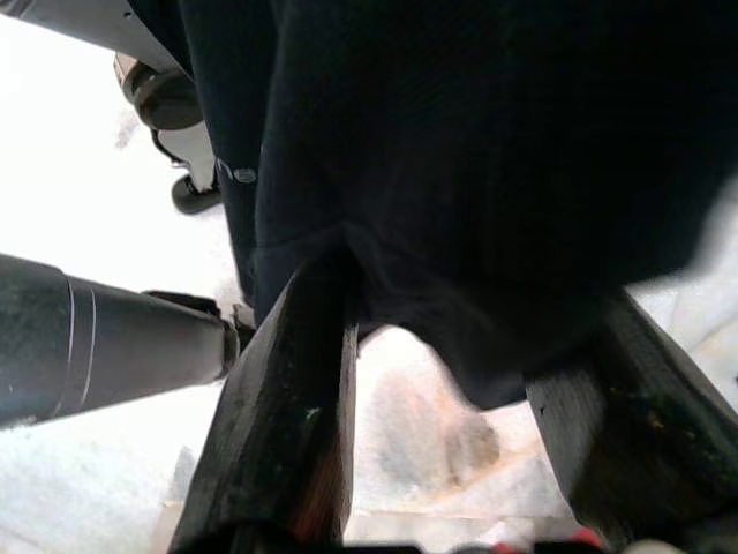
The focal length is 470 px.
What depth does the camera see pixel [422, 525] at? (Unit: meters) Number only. 0.724
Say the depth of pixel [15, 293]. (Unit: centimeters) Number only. 21.3
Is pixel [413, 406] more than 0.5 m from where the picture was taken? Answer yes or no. Yes
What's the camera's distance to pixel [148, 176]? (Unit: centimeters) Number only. 75.4
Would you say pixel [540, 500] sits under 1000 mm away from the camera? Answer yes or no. Yes
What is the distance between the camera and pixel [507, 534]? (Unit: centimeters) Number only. 73.9
